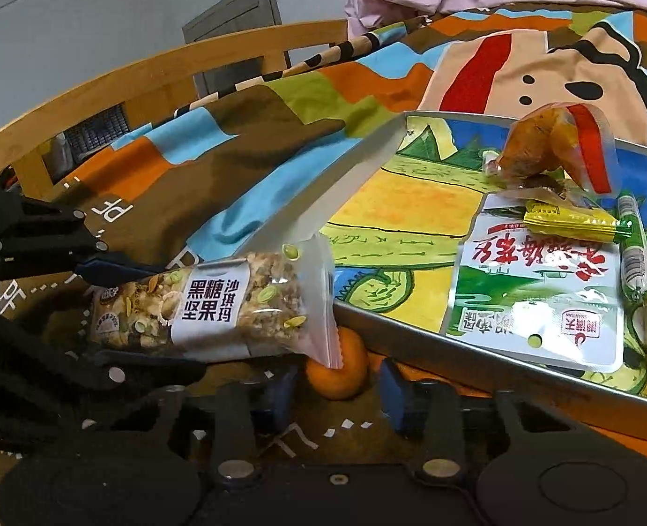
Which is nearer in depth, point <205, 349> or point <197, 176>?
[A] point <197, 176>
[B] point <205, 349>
B
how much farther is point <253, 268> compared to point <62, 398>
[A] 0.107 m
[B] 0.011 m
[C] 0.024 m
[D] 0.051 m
D
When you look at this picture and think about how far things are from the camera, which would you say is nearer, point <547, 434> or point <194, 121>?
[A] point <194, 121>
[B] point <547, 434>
B
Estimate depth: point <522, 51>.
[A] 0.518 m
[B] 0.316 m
B
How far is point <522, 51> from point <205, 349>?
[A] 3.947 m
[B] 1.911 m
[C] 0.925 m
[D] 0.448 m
D
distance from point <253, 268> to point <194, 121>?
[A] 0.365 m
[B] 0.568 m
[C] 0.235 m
C
